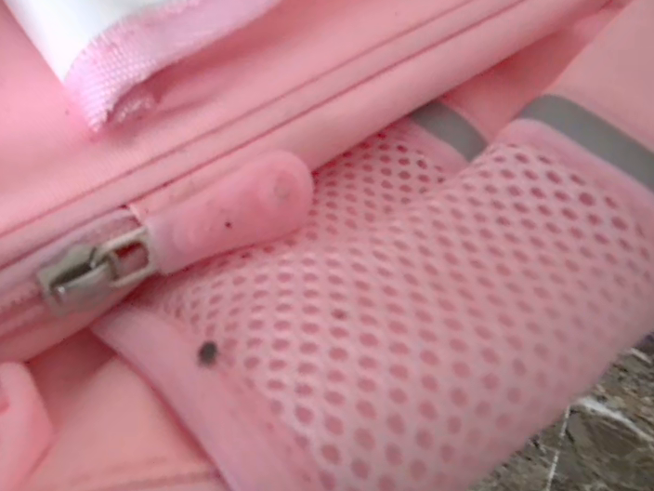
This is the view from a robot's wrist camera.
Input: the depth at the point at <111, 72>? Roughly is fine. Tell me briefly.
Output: I'd say 9 centimeters.
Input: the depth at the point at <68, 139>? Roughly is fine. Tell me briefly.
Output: I'd say 10 centimeters.
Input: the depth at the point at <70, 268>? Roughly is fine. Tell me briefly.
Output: I'd say 9 centimeters.
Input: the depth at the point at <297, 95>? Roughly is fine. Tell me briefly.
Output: I'd say 11 centimeters.
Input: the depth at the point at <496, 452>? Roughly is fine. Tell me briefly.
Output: I'd say 9 centimeters.
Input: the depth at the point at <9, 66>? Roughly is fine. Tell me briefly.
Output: I'd say 10 centimeters.
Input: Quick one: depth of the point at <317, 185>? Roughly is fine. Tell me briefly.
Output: I'd estimate 11 centimeters.
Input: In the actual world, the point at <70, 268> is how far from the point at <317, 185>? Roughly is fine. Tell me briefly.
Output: Just about 4 centimeters.
